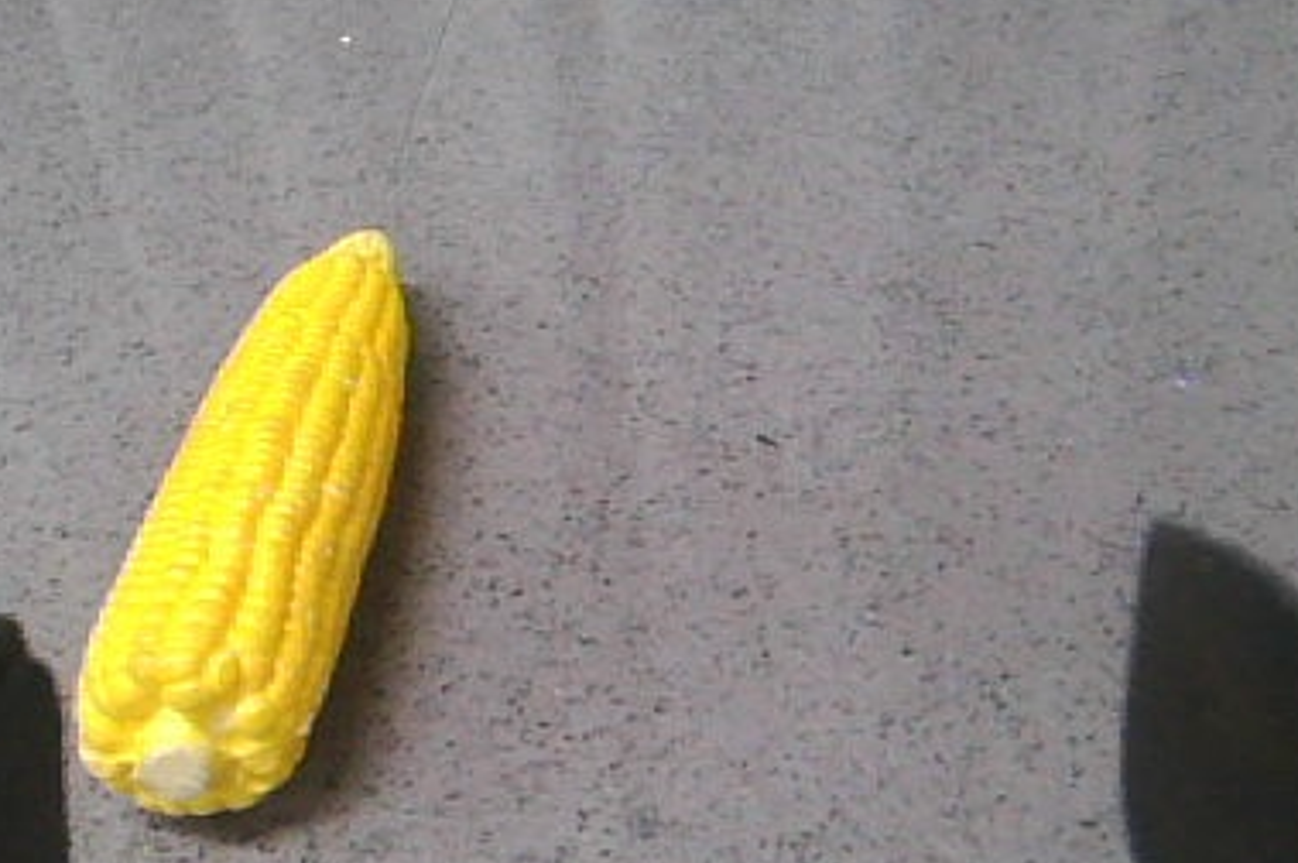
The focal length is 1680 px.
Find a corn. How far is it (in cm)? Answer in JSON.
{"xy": [220, 628], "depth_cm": 32.2}
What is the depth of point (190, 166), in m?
0.559
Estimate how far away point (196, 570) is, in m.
0.332
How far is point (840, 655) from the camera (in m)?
0.366
